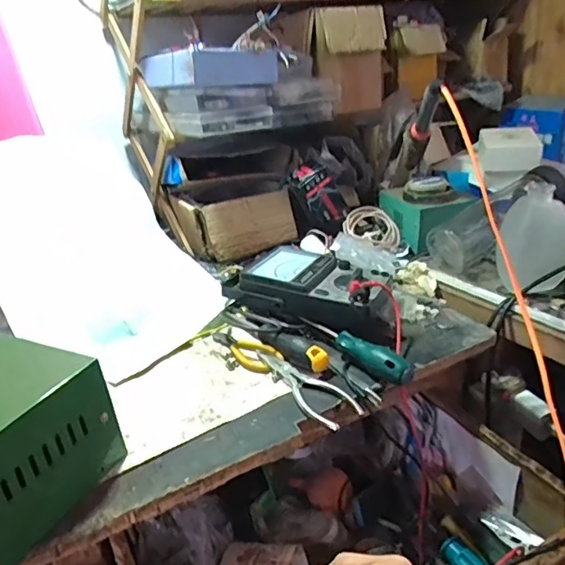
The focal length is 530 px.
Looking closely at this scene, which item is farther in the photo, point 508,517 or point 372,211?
point 372,211

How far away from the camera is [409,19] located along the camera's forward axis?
919 mm

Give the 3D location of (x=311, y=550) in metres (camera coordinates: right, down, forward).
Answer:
(0.030, 0.275, 0.540)

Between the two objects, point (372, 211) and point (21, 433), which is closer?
point (21, 433)

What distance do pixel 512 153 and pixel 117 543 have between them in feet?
2.512

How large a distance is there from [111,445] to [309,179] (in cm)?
46.9

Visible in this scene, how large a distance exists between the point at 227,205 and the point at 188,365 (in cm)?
27.3

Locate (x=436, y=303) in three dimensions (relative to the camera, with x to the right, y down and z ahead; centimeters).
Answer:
(19.4, 2.6, 66.5)

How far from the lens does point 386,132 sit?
90.1cm

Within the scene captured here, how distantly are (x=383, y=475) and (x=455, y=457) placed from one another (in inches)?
3.51

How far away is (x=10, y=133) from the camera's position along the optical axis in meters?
0.847

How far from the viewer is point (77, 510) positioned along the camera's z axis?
42.1 cm

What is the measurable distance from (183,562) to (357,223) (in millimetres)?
545

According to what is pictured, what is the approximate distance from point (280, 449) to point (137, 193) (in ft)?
1.430

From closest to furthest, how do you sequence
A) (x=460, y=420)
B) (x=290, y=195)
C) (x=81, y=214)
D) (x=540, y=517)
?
(x=540, y=517)
(x=460, y=420)
(x=81, y=214)
(x=290, y=195)

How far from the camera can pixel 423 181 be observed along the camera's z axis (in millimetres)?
766

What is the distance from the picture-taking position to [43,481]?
0.395 meters

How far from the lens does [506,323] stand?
0.632m

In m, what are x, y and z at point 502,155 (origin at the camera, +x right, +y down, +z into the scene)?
(0.354, -0.204, 0.848)

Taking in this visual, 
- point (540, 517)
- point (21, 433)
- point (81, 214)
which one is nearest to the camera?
point (21, 433)

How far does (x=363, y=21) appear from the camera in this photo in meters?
0.794

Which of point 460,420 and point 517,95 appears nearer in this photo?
point 460,420

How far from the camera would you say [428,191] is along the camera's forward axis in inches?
30.13
